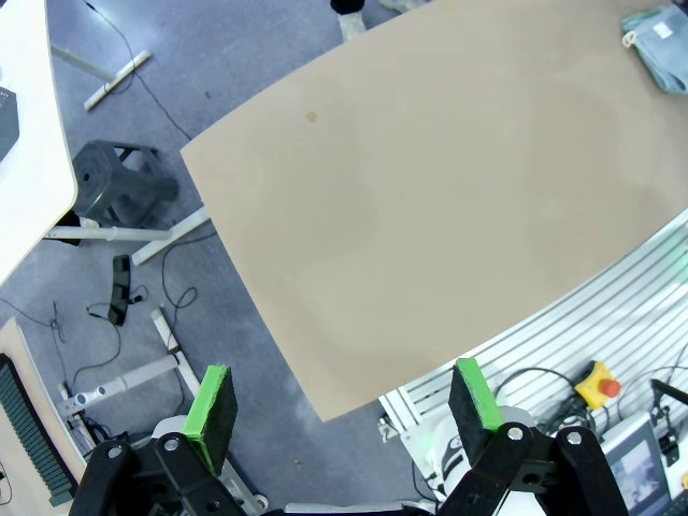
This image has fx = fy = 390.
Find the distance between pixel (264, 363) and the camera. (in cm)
164.8 cm

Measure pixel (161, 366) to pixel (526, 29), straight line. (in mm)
1711 mm

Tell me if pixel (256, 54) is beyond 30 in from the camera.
yes

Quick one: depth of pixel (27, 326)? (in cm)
193.3 cm

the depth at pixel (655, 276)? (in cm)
69.1 cm

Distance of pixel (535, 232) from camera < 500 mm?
no

